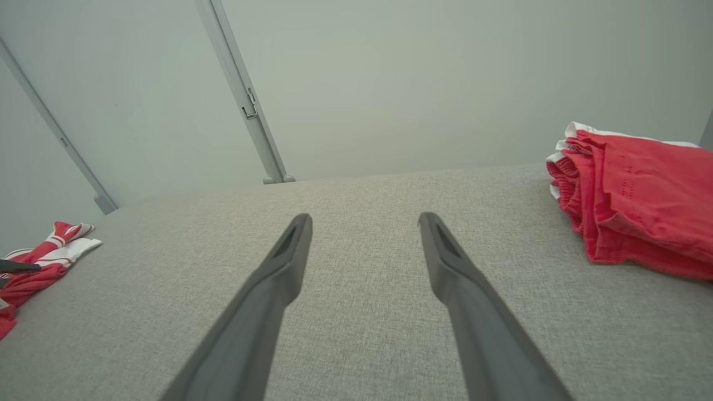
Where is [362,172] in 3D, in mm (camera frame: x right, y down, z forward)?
(21, -72, 733)

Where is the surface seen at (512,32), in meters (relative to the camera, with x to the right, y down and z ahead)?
(0.277, -0.296, 0.473)

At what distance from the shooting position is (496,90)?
1.740ft

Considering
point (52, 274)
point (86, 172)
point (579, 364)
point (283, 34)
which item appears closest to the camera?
point (579, 364)

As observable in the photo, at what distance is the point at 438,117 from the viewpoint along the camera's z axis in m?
0.597

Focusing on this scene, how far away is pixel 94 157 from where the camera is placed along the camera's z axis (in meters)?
1.003

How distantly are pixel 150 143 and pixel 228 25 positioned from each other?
508 millimetres

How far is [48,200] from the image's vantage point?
979 mm

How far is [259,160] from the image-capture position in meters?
0.821

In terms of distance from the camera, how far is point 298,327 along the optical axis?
195 millimetres

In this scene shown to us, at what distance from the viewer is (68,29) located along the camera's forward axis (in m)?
0.728

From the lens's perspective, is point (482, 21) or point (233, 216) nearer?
point (233, 216)

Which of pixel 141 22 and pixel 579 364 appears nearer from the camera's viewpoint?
pixel 579 364

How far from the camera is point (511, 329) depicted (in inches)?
2.44

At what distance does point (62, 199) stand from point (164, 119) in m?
0.629

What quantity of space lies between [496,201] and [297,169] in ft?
2.025

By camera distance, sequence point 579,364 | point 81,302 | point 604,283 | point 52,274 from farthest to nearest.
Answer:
point 52,274
point 81,302
point 604,283
point 579,364

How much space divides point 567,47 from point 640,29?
104 millimetres

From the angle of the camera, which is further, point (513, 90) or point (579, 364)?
point (513, 90)

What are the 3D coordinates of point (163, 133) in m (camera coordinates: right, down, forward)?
(-0.605, -0.211, 0.855)

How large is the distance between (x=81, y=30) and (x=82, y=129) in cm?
36.6

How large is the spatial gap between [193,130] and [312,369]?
0.861 meters

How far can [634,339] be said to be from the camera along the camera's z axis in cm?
14.6
